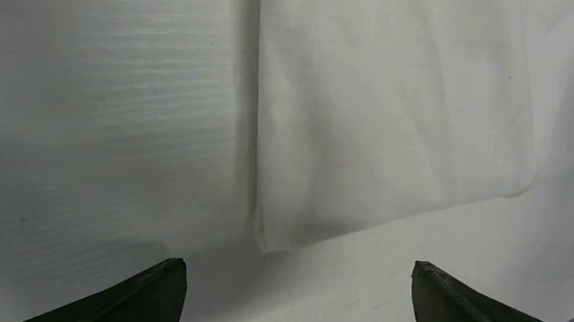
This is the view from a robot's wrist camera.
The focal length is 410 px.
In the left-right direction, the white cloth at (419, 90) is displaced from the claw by 53 millimeters right.
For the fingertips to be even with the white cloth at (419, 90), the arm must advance 80 millimeters.
